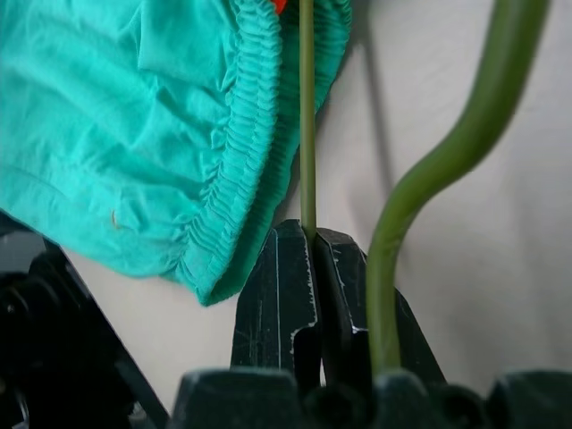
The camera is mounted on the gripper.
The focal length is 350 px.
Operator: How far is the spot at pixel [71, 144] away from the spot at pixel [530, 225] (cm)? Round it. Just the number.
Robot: 21
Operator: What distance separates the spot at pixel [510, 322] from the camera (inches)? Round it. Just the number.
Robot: 4
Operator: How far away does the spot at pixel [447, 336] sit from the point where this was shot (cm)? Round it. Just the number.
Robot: 12
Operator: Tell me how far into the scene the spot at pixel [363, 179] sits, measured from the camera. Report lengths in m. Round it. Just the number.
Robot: 0.12
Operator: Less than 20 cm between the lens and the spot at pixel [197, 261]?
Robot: Yes
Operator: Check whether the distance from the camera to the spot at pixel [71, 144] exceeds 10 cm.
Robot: Yes
